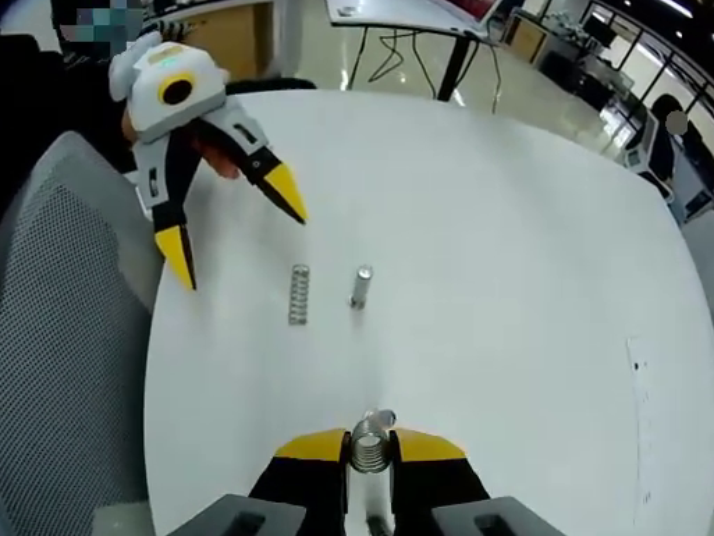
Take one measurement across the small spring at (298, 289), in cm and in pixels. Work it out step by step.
Physical size ~ 5.4 cm
Endpoints: (297, 325), (300, 265)
Size in the image = sqrt((300 - 297)**2 + (325 - 265)**2) = 60 px
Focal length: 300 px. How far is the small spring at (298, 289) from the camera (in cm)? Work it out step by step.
Depth = focal length * physical size / size in the image = 300 * 5.4 / 60 = 27.0 cm
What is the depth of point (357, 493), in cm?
20.0
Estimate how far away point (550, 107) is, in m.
2.212
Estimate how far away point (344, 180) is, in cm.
32.0
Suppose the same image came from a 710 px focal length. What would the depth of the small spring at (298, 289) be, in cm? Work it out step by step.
Depth = focal length * physical size / size in the image = 710 * 5.4 / 60 = 63.9 cm
